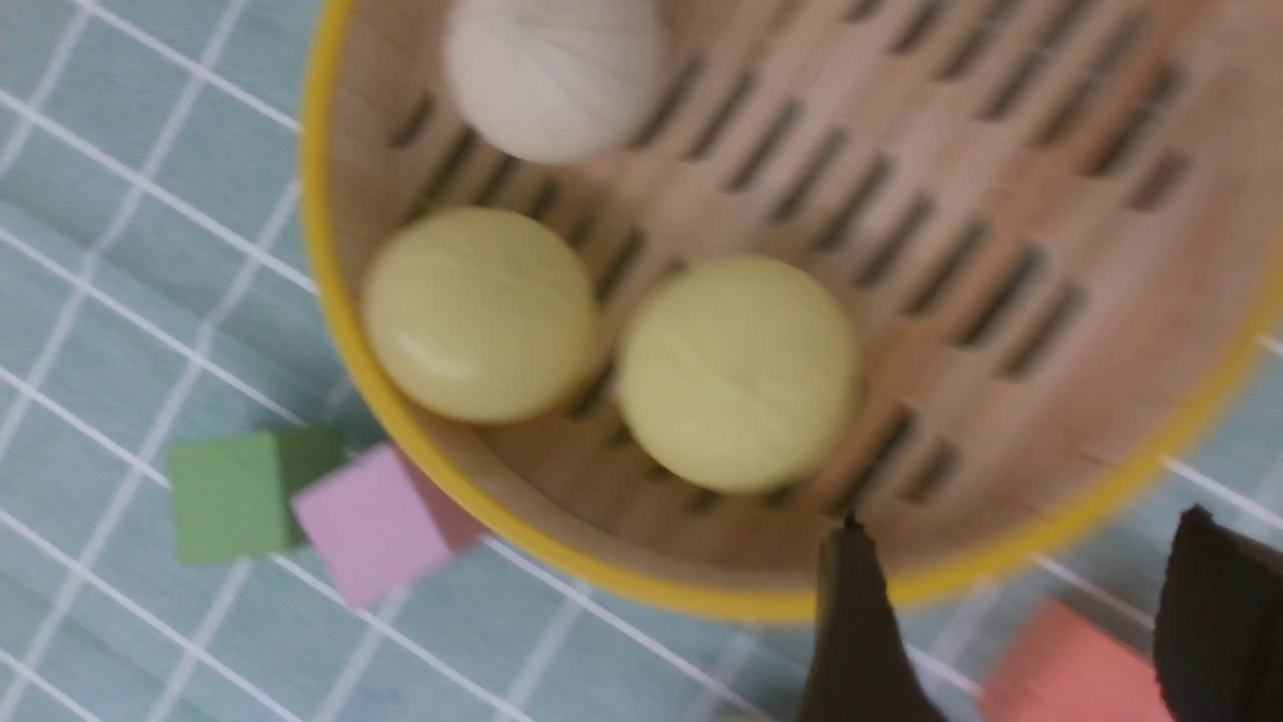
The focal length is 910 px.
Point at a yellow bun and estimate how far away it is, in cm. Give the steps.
Pixel: (478, 304)
Edge pixels: (364, 293), (594, 335)
Span in the image = √((594 − 364)² + (335 − 293)²) = 234 px
True span ≈ 5.3 cm
Distance = focal length × true span / span in the image = 910 × 5.3 / 234 = 20.6 cm
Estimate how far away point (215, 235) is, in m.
0.28
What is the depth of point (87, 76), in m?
0.29
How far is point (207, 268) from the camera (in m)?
0.28
